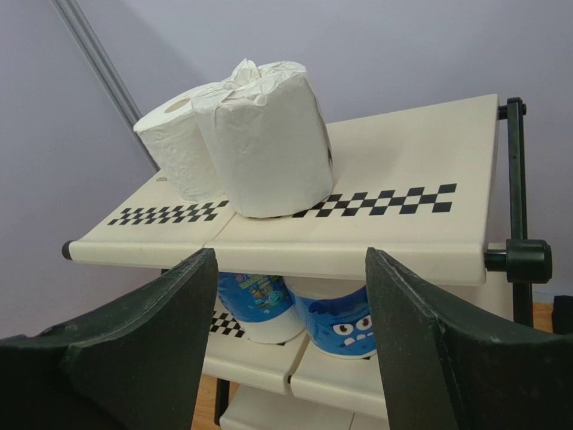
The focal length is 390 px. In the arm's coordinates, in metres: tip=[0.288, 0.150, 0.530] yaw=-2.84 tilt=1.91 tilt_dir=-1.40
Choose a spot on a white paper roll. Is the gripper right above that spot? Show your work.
White paper roll: at (167, 130)
Going straight down, the gripper lands at: (351, 391)
Error right in the picture ~ -0.131 m
Error up in the picture ~ 0.263 m
Picture right, in the arm's axes = (cos(yaw), sin(yaw)) = (cos(-2.84), sin(-2.84)) = (-0.955, -0.297)
Picture up, in the arm's axes = (-sin(yaw), cos(yaw)) = (0.297, -0.955)
Move = error right * picture right + error up * picture up = -0.131 * (-0.955, -0.297) + 0.263 * (0.297, -0.955) = (0.203, -0.212) m
Goal = tip + move = (0.288, 0.150) + (0.203, -0.212) = (0.491, -0.062) m
Length of the move = sqrt(0.203**2 + (-0.212)**2) = 0.294 m
Lined up (within 0.02 m)? 0.294 >= 0.02, so no
